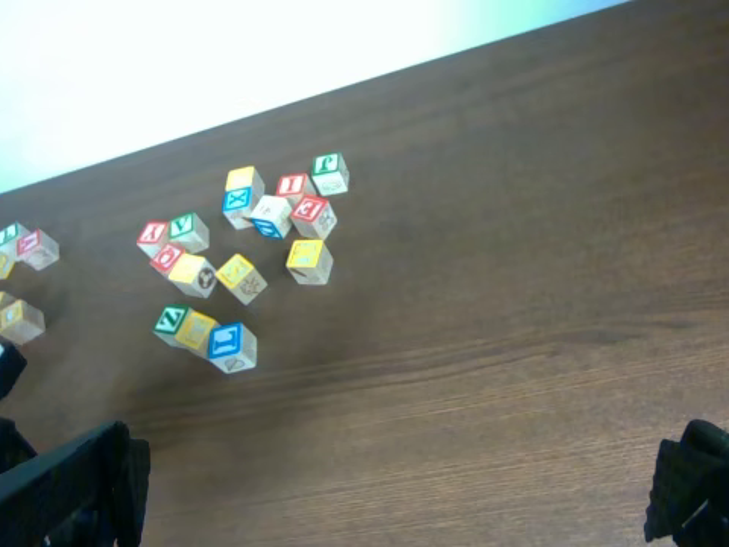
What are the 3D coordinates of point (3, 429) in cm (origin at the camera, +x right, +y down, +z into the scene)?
(-24.6, 10.6, 33.8)

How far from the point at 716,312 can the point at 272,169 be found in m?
0.462

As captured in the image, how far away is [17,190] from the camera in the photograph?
0.723 metres

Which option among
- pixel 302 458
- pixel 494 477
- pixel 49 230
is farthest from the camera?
pixel 49 230

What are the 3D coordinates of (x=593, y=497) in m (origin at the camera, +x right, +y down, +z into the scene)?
(0.146, 0.143, 0.310)

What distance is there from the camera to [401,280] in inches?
17.56

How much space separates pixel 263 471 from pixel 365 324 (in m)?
0.143

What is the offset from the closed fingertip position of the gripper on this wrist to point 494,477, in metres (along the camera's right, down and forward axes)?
(0.087, 0.105, 0.238)

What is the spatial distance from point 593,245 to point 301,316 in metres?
0.262

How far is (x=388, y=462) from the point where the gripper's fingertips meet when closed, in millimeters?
284

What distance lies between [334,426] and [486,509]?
12.7cm

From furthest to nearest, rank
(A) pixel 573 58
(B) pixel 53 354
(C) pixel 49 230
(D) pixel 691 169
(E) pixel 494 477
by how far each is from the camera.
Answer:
(C) pixel 49 230
(A) pixel 573 58
(B) pixel 53 354
(D) pixel 691 169
(E) pixel 494 477

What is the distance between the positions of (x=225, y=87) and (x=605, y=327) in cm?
52.6

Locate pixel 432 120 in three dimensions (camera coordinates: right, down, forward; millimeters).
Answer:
(77, -173, 557)

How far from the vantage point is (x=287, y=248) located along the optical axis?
1.663 feet

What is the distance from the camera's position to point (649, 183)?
1.412 ft

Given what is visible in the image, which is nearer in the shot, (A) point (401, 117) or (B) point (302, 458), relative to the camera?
(B) point (302, 458)

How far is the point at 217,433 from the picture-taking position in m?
0.412

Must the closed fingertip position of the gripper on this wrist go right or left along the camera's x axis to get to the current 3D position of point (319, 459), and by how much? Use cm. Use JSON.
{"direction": "left", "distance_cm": 3.6}

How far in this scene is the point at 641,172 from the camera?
1.442 ft

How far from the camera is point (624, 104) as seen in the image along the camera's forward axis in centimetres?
49.2

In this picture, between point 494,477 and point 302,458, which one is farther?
point 302,458

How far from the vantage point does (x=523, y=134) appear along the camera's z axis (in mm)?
508

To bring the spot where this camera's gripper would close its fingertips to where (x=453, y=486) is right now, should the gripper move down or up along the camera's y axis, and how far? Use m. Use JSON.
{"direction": "down", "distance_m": 0.112}

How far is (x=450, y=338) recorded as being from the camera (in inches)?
15.75

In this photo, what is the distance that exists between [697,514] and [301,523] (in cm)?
32.3

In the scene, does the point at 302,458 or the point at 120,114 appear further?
the point at 120,114
